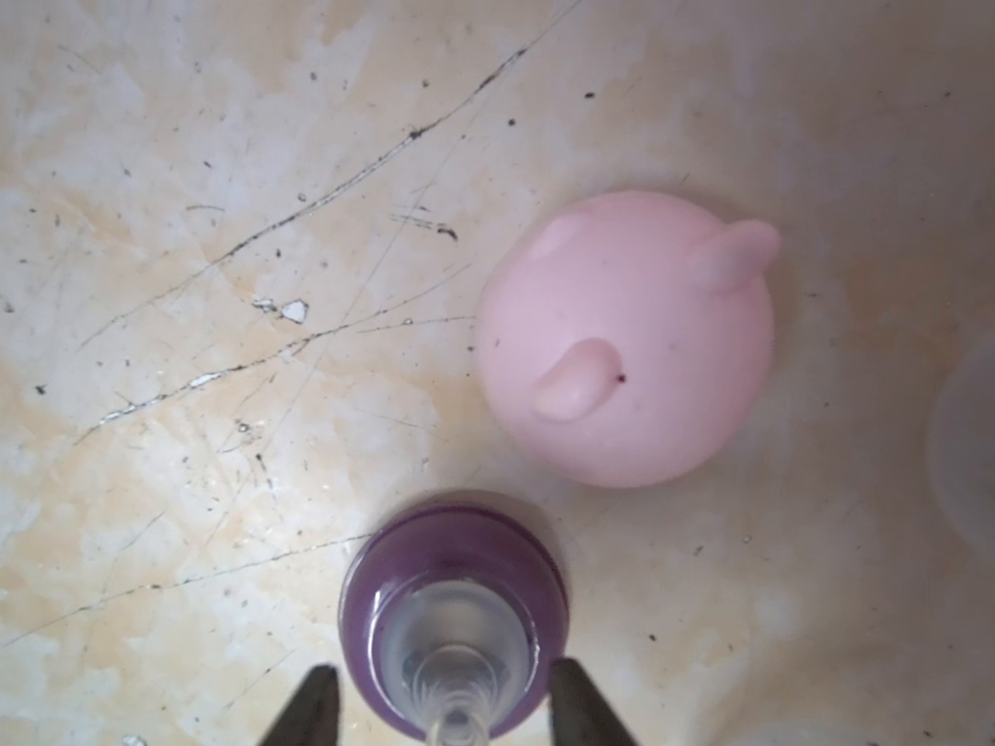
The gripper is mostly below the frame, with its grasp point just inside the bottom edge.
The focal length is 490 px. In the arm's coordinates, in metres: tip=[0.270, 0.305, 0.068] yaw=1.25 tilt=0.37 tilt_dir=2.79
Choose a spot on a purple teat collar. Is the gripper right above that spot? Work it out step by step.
Purple teat collar: pixel (385, 574)
Spot straight below the gripper: (439, 583)
Offset right in the picture ≈ -0.014 m
Offset up in the picture ≈ 0.011 m
Picture right, in the arm's axes = (cos(yaw), sin(yaw)) = (cos(1.25), sin(1.25)) = (0.315, 0.949)
Picture up, in the arm's axes = (-sin(yaw), cos(yaw)) = (-0.949, 0.315)
Move = offset right × picture right + offset up × picture up = -0.014 × (0.315, 0.949) + 0.011 × (-0.949, 0.315) = (-0.015, -0.010) m
Target = tip + move = (0.270, 0.305) + (-0.015, -0.010) = (0.255, 0.295) m
Distance to move = √((-0.015)² + (-0.010)²) = 0.018 m
Lined up (within 0.02 m)? 0.018 < 0.02, so yes
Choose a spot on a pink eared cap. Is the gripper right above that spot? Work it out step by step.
Pink eared cap: pixel (627, 339)
Spot straight below the gripper: (439, 583)
Offset right in the picture ≈ 0.035 m
Offset up in the picture ≈ 0.066 m
Picture right, in the arm's axes = (cos(yaw), sin(yaw)) = (cos(1.25), sin(1.25)) = (0.315, 0.949)
Picture up, in the arm's axes = (-sin(yaw), cos(yaw)) = (-0.949, 0.315)
Move = offset right × picture right + offset up × picture up = 0.035 × (0.315, 0.949) + 0.066 × (-0.949, 0.315) = (-0.052, 0.054) m
Target = tip + move = (0.270, 0.305) + (-0.052, 0.054) = (0.218, 0.359) m
Distance to move = √((-0.052)² + 0.054²) = 0.075 m
Lined up (within 0.02 m)? 0.075 ≥ 0.02, so no
